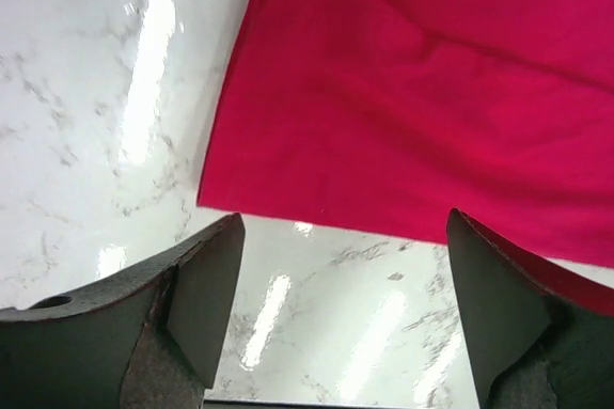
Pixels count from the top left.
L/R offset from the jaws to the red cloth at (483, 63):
Right by 0.078 m.
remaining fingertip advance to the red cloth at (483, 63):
0.116 m.
